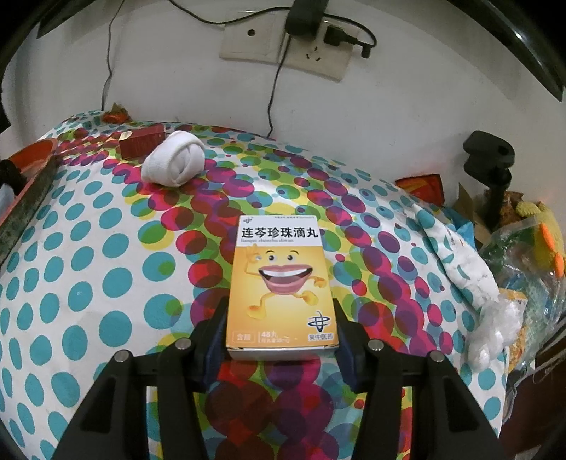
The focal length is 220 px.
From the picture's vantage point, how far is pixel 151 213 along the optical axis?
0.543 ft

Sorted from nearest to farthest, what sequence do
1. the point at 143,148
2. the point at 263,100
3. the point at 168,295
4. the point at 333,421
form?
1. the point at 333,421
2. the point at 168,295
3. the point at 143,148
4. the point at 263,100

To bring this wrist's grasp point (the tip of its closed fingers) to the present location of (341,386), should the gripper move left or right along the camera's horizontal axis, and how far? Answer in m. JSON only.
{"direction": "right", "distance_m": 0.036}

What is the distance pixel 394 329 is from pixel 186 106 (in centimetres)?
40.2

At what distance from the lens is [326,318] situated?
0.317 feet

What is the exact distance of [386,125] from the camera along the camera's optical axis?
0.242m

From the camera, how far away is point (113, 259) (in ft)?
0.423

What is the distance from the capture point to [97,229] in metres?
0.141

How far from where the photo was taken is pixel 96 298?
107 millimetres

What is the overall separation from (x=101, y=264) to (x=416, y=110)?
388 millimetres

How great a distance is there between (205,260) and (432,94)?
13.30 inches

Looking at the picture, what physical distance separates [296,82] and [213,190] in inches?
7.40

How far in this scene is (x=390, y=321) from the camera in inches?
5.63

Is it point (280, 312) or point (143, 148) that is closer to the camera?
point (280, 312)

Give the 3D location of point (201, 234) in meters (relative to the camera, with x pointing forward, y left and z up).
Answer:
(0.163, 0.060, 0.008)

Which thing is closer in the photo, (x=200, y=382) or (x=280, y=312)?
(x=200, y=382)

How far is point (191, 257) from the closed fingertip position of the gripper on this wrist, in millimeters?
72

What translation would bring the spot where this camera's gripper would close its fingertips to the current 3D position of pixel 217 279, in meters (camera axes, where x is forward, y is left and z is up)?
(0.012, 0.043, 0.013)

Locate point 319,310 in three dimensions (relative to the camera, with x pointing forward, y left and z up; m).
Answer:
(0.099, -0.019, -0.031)

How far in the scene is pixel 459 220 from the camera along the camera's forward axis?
0.252 meters

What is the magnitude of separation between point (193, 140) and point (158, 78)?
233mm

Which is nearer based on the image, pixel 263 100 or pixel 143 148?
pixel 143 148

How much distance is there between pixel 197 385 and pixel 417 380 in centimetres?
8.5

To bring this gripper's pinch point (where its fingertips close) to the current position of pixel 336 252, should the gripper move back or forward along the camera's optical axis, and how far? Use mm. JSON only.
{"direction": "forward", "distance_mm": 49}

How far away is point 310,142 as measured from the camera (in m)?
0.293

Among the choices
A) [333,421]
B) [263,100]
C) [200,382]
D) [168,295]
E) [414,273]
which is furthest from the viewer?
[263,100]

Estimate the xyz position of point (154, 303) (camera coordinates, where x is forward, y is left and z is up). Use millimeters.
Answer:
(119, 79, -37)
